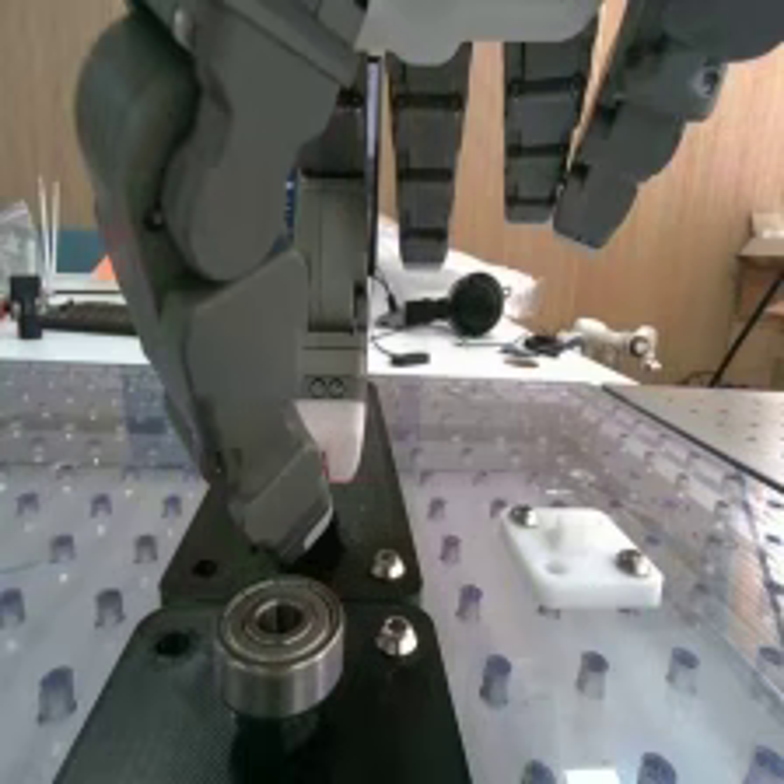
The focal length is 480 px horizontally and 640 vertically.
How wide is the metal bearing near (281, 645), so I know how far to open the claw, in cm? 2.1 centimeters
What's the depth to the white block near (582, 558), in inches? 5.7 inches
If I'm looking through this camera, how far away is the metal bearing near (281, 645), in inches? 3.2 inches
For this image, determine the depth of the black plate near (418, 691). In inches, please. 3.8 inches
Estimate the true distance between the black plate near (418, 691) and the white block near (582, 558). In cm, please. 7.2 centimeters
